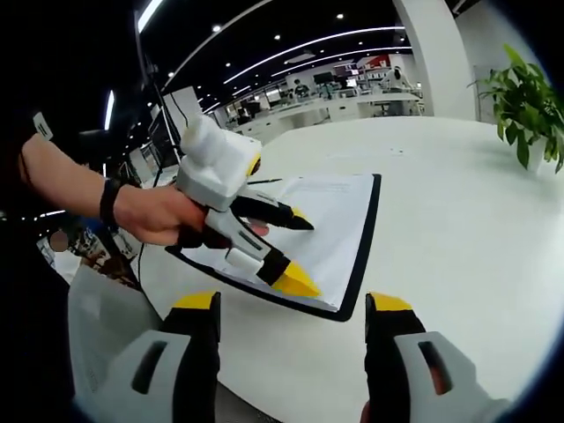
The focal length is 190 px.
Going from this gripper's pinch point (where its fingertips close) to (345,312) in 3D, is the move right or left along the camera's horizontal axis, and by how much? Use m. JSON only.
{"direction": "right", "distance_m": 0.056}

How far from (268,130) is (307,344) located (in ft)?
9.26

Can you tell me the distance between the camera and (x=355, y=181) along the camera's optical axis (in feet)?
1.20

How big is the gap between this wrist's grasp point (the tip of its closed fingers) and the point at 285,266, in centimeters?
4.8

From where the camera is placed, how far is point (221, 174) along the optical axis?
0.485 ft

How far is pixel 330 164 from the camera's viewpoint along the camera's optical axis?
49.5 centimetres

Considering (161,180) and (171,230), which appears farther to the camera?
(161,180)

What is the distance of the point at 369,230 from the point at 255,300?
0.621 ft

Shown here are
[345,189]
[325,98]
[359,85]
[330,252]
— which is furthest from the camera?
[325,98]

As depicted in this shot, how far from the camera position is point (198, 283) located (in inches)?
11.10

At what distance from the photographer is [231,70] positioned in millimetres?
3952

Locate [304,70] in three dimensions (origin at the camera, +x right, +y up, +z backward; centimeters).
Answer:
(49.2, 467.0, -462.7)

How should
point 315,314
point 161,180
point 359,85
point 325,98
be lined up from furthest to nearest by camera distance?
1. point 325,98
2. point 359,85
3. point 161,180
4. point 315,314

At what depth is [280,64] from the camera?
4.42m

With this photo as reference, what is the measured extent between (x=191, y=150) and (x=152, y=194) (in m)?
0.07

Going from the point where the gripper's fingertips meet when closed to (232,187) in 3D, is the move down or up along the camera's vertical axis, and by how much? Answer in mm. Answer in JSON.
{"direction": "up", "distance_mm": 86}

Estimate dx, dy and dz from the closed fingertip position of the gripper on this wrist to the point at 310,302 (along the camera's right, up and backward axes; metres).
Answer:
(0.020, -0.036, -0.067)

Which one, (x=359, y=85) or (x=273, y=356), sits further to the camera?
(x=359, y=85)

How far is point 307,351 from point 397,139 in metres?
0.64

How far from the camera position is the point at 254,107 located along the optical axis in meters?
4.45

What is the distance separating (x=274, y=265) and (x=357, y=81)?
17.115ft

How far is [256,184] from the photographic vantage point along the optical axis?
1.766 ft

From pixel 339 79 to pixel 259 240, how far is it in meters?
5.27

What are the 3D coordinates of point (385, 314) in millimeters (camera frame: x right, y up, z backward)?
(46, -47, -71)

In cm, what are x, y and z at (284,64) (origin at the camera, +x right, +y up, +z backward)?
(-15.5, 474.1, -444.2)

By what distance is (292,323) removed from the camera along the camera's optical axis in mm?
184

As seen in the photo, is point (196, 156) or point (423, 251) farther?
point (423, 251)
